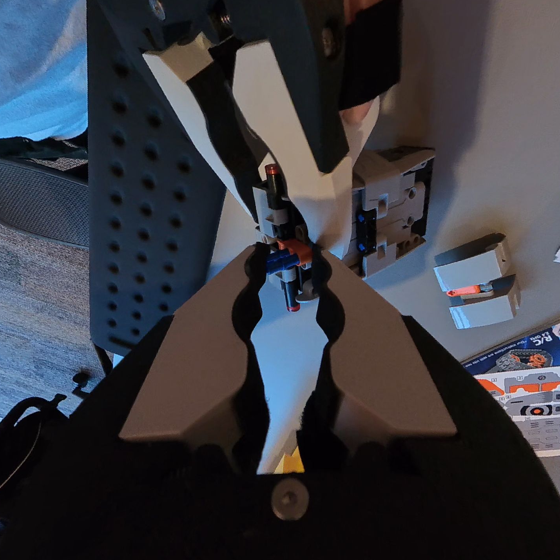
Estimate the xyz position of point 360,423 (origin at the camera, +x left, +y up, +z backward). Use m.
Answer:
(-0.017, -0.030, -0.066)

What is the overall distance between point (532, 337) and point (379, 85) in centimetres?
26.5

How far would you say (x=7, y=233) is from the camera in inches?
47.38

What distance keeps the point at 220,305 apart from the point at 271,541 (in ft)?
0.21

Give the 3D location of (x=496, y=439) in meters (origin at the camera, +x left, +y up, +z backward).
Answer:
(-0.043, -0.032, -0.060)

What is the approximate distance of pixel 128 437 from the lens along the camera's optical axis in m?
0.07

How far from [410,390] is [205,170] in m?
0.20

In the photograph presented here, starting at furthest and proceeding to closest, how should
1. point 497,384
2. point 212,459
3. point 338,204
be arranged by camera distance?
point 497,384 > point 338,204 > point 212,459

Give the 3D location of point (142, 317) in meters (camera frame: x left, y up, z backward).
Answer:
(0.126, -0.035, -0.301)

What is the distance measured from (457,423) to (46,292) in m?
1.58

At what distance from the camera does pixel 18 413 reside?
1027mm

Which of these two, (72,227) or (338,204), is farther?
(72,227)

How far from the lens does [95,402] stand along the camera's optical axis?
0.236ft

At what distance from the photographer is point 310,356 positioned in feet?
1.03

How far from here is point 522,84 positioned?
18.0 cm

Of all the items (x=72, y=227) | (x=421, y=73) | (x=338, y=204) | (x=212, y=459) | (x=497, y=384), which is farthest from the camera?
(x=72, y=227)

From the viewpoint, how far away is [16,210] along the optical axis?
0.42 m

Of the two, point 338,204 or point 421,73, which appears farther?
point 421,73

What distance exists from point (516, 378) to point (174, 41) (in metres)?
0.35

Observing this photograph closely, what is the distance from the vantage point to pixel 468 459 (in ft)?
0.19

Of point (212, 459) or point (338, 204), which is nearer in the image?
point (212, 459)

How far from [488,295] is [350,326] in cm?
20.0

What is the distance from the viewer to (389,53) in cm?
9.4
